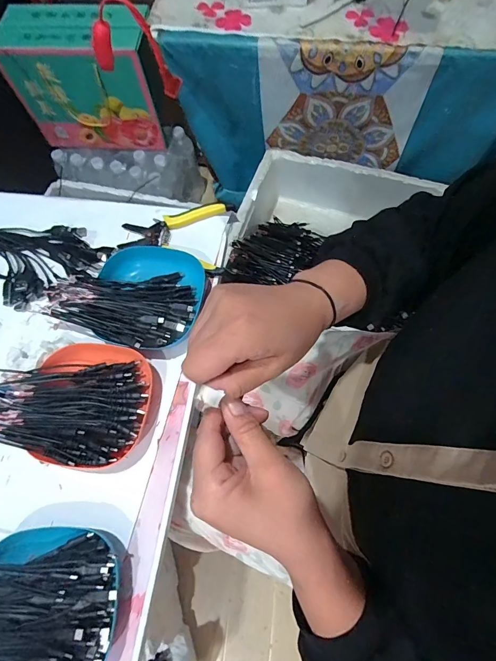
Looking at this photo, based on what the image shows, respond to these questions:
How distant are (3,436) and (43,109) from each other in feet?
2.801

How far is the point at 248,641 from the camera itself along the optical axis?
0.718m

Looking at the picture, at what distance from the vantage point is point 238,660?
70.4 centimetres

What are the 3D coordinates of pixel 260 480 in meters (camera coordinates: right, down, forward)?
(0.008, 0.096, 0.213)

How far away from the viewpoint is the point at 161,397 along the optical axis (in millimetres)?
420

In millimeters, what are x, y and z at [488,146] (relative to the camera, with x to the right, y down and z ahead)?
(529, -399, 754)

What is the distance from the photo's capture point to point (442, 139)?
74.9 cm

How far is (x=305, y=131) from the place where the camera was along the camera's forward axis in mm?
780

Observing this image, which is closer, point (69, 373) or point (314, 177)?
point (69, 373)

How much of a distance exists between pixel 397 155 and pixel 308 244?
29.3 cm

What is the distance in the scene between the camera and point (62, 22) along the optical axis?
79.0 cm

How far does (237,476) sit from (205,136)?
2.634 feet

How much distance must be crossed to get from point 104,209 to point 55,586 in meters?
0.474

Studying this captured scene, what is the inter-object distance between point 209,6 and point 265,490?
823 millimetres

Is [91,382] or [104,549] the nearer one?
[104,549]

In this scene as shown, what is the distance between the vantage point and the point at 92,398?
394 millimetres

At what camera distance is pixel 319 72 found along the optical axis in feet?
2.135

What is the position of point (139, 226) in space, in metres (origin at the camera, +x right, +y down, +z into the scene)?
(-0.154, -0.147, 0.515)

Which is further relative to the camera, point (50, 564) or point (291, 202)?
point (291, 202)

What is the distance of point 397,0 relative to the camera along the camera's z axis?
63.8 centimetres

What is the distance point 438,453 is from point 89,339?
0.411 m

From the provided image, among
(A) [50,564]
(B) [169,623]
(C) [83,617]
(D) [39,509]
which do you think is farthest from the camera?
(B) [169,623]

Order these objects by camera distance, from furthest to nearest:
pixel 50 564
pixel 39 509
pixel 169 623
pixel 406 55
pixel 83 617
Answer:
pixel 169 623 → pixel 406 55 → pixel 39 509 → pixel 50 564 → pixel 83 617
